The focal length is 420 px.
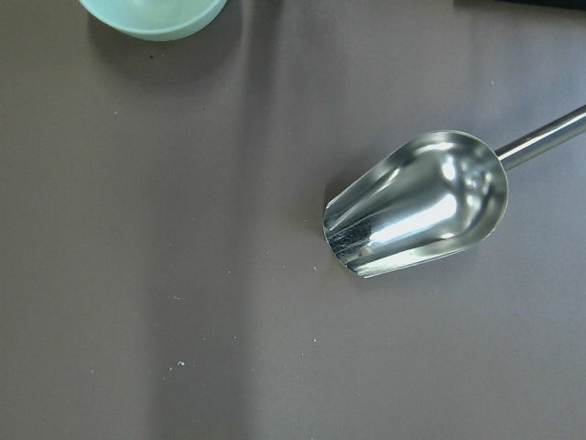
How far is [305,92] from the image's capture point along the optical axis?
37.1 centimetres

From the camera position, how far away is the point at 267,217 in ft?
1.216

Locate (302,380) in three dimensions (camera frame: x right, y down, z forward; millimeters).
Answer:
(7, 142, 370)

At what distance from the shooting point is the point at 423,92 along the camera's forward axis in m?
0.371

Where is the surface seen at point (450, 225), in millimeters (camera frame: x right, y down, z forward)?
(128, 6, 347)

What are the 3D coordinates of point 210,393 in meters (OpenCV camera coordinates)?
(-0.073, 0.153, 0.370)

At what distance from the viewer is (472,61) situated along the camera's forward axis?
370 millimetres

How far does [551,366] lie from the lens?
0.369 m

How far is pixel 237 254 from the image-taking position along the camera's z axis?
0.371 m

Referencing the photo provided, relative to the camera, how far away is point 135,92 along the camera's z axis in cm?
37.2

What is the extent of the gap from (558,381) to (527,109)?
0.786 ft

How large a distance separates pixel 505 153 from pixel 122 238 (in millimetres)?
328

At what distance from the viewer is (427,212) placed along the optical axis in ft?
1.141

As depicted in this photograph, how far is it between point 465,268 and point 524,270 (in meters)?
0.051

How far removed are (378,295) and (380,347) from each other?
46 mm

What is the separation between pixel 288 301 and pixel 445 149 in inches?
7.16

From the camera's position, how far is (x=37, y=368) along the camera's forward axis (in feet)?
1.216

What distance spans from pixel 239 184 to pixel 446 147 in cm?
17.5
